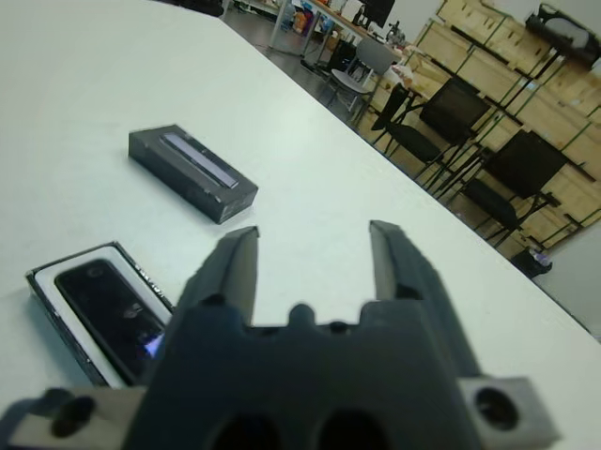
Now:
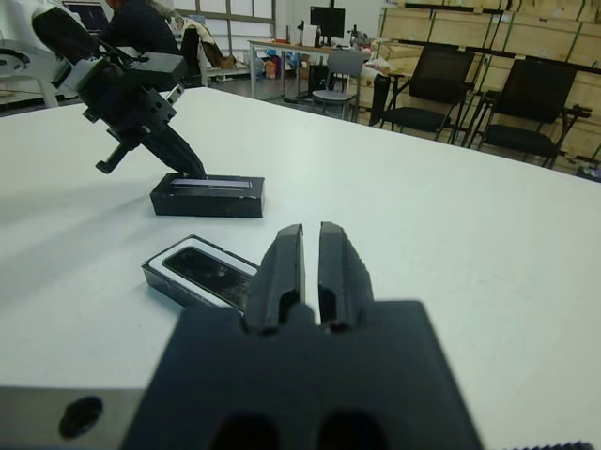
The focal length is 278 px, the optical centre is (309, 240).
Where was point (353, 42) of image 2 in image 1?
[389, 37]
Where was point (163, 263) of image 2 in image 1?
[56, 280]
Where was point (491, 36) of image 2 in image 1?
[511, 96]
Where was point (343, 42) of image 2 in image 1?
[380, 32]
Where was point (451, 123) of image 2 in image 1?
[442, 161]
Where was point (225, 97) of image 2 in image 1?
[237, 41]
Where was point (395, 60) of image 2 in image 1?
[420, 76]
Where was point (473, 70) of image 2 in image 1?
[482, 121]
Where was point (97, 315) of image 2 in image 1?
out of view
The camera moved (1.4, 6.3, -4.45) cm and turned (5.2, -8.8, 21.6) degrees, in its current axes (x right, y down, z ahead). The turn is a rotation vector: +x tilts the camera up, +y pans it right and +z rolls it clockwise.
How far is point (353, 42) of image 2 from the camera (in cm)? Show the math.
In image 1: (389, 37)
Lens distortion: small
Corrected for the turn = (389, 37) rotated by (-5.2, 8.8, -21.6) degrees = (354, 45)
Shift in y = 45 − 42 = 3 px, too small to triangulate
Estimated depth ≈ 353.0 cm
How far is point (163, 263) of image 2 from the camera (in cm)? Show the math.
In image 1: (56, 280)
Lens distortion: small
Corrected for the turn = (56, 280) rotated by (-5.2, 8.8, -21.6) degrees = (151, 376)
Shift in y = 376 − 263 = 113 px
Pixels from centre = 376 − 240 = 136 px
Depth = (focal length × move down − pixels from centre × move ahead) ÷ shift = (278 × 6.3 − 136 × (-4.45)) ÷ 113 = (1751.4 − (-605.2)) ÷ 113 = 2356.6 ÷ 113 = 20.9 cm
